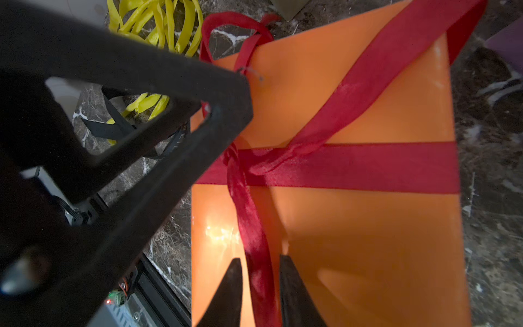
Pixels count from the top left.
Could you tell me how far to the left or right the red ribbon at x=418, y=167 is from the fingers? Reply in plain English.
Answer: Probably 7 centimetres to the right.
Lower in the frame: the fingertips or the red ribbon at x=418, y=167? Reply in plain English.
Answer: In the frame, the fingertips appear lower than the red ribbon at x=418, y=167.
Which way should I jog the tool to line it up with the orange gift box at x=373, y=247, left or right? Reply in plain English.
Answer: Right, I think.
